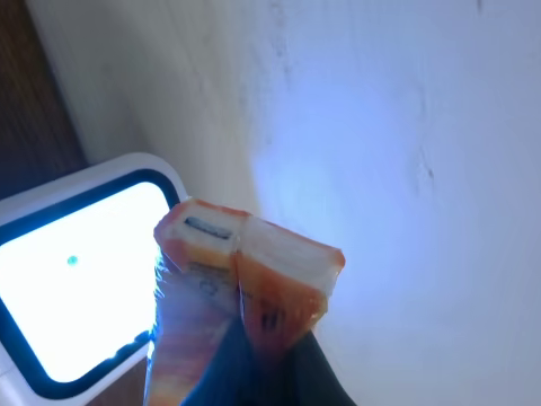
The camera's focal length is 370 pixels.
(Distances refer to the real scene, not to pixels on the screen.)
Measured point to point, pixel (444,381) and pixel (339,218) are 11 cm apart.
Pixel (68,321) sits 14 cm from the camera.
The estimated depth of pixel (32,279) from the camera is 13 cm.
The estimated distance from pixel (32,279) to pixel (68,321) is 2 cm.
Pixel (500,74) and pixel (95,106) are 22 cm apart.
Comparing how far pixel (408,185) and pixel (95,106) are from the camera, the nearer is pixel (408,185).
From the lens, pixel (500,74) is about 15 cm away.
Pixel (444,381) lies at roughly 21 cm from the camera.
